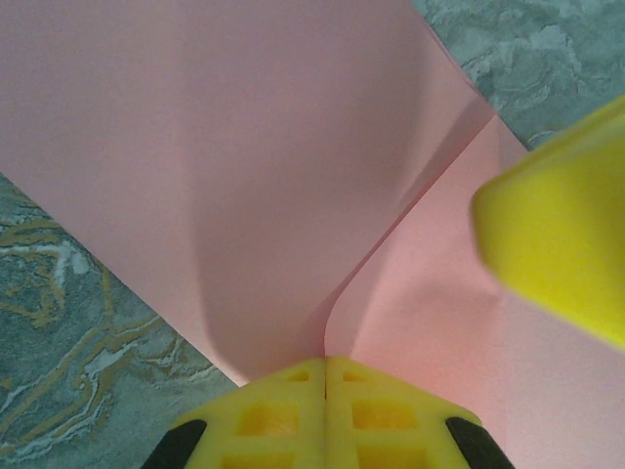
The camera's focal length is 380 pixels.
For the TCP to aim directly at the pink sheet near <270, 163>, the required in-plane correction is one centimetre left and five centimetres up.
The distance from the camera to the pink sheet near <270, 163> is nine centimetres.
